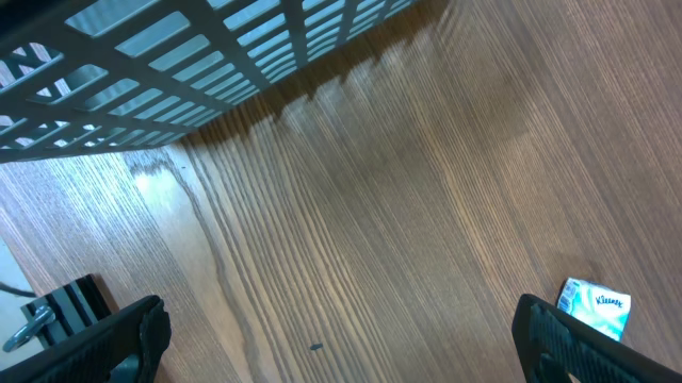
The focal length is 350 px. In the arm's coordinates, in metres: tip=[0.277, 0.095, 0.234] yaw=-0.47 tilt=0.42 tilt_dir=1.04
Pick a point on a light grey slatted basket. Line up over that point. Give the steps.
Light grey slatted basket: at (126, 69)
Spot straight below the gripper: (334, 218)
Gap right in the image ≈ -0.085 m
Gap up in the image ≈ 0.081 m
Image right, in the arm's axes = (cos(yaw), sin(yaw)) = (cos(-0.47), sin(-0.47)) = (0.892, -0.453)
Image up, in the arm's axes = (-sin(yaw), cos(yaw)) = (0.453, 0.892)
Move = gap right · image right + gap up · image up = -0.085 · (0.892, -0.453) + 0.081 · (0.453, 0.892) = (-0.039, 0.111) m
New position = tip + move = (0.277, 0.095) + (-0.039, 0.111) = (0.238, 0.206) m
Length of the move = √((-0.039)² + 0.111²) = 0.118 m
Lined up before moving (within 0.02 m)? 0.118 ≥ 0.02, so no
